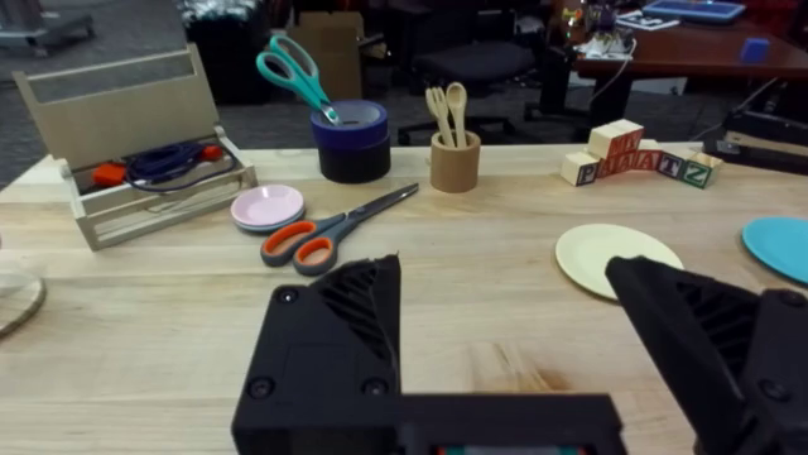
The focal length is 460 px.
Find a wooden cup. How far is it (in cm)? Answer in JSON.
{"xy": [456, 162], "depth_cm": 53.9}
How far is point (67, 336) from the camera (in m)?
0.39
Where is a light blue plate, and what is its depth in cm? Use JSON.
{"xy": [775, 235], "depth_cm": 47.5}
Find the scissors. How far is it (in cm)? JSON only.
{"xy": [304, 242], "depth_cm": 46.9}
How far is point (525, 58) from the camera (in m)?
2.26
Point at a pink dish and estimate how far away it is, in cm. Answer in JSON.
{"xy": [270, 202], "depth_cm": 53.3}
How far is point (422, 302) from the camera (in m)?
0.41
